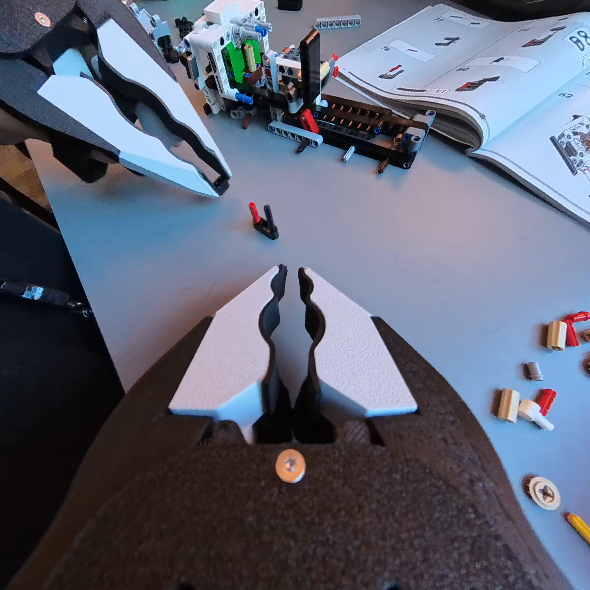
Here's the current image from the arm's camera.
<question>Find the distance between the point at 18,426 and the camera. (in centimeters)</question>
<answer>~12.9 centimeters.</answer>
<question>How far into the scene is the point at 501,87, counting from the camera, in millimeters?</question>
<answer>~195 millimeters.</answer>
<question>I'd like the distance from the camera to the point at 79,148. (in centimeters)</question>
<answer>~15.3 centimeters.</answer>
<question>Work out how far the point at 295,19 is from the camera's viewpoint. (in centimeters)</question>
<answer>~31.5 centimeters.</answer>
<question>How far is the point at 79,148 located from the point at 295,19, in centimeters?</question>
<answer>~33.5 centimeters.</answer>
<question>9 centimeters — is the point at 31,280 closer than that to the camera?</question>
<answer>No.</answer>
